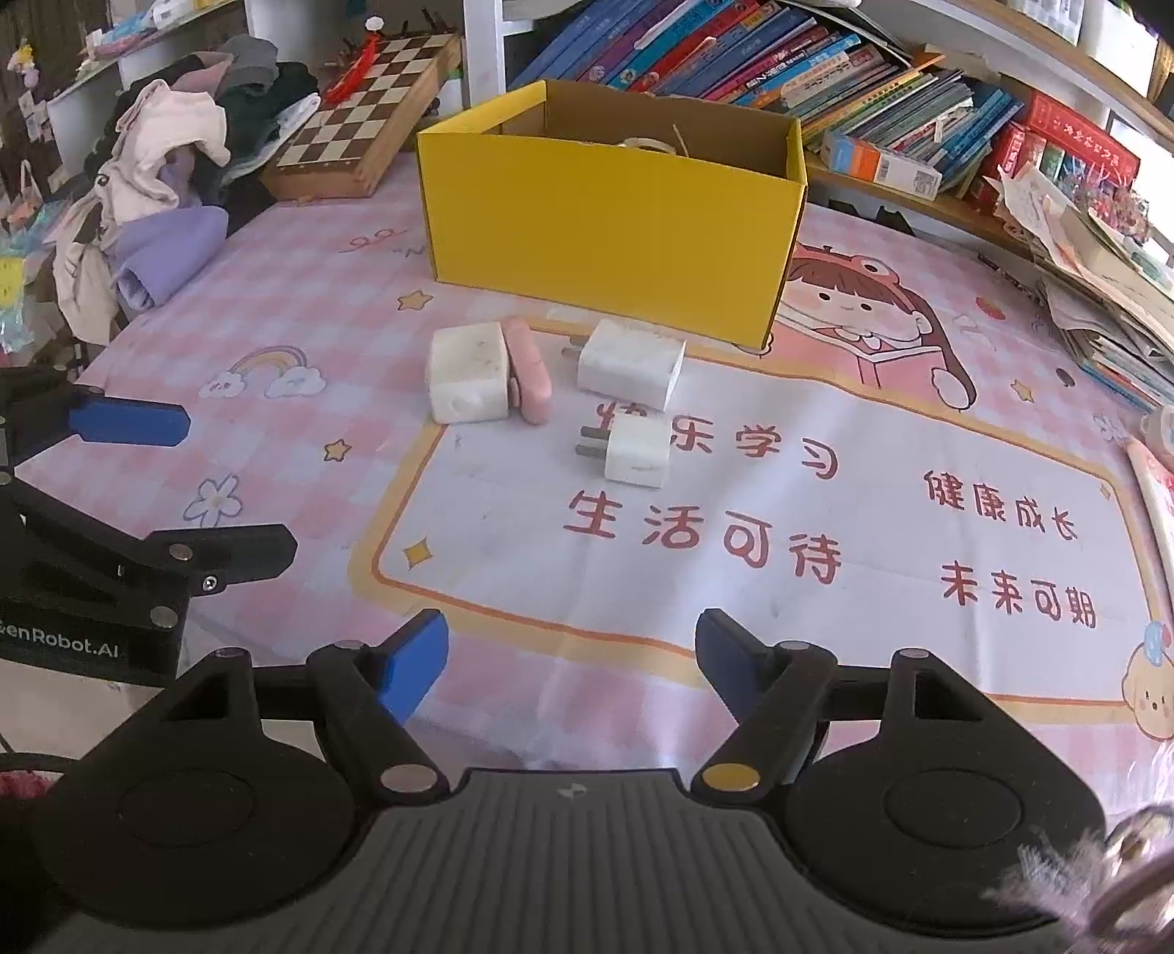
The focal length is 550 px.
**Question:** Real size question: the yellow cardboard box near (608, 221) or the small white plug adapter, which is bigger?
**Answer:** The yellow cardboard box

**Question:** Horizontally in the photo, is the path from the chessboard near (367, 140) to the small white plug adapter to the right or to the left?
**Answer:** Right

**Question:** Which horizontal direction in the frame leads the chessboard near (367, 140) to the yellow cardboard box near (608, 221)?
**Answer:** Right

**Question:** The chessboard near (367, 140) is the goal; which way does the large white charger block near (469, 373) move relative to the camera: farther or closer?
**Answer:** Farther

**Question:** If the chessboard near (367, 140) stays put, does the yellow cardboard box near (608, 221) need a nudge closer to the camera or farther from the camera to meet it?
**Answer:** Farther

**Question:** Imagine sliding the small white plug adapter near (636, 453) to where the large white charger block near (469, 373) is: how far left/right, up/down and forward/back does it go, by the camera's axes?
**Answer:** Left 8.2 cm, then up 4.3 cm, then forward 2.5 cm

